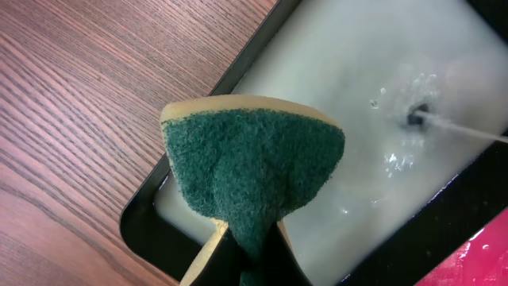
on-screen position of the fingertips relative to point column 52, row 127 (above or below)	below
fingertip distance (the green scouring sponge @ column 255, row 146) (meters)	0.04
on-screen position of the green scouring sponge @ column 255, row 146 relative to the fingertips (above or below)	above
